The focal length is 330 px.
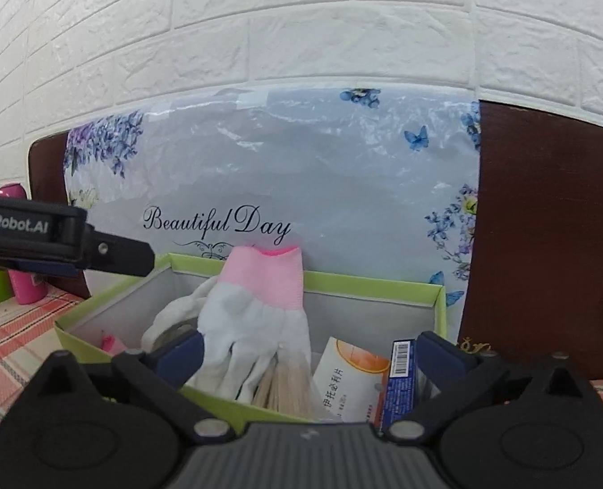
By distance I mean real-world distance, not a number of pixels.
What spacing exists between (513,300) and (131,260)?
0.934 ft

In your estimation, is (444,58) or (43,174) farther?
(43,174)

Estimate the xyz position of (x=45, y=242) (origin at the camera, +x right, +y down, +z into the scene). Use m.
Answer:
(-0.101, -0.001, 0.103)

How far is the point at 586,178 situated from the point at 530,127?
0.067 m

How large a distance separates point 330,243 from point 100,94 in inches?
13.92

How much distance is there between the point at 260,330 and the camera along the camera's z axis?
0.242m

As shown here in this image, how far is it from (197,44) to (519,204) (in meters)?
0.335

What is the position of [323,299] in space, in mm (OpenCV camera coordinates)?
(19, 48, 289)

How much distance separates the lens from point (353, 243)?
27.5 cm

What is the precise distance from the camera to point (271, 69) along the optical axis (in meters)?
0.275

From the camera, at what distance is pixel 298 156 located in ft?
0.878

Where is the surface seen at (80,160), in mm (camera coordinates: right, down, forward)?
(-287, -110, 353)

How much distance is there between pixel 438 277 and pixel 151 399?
0.243 meters

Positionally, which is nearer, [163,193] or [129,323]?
[129,323]

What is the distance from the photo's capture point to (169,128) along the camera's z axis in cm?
29.9

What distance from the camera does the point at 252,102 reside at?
267 mm

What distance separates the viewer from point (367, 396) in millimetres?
230

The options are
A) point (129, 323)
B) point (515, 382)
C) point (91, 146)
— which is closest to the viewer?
point (515, 382)

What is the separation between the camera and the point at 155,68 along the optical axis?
31.0 cm

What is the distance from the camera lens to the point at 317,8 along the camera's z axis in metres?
0.243

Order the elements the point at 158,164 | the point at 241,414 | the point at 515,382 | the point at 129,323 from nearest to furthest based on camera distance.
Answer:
the point at 515,382, the point at 241,414, the point at 129,323, the point at 158,164

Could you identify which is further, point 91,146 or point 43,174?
point 43,174

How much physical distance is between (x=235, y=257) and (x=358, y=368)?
0.142 meters
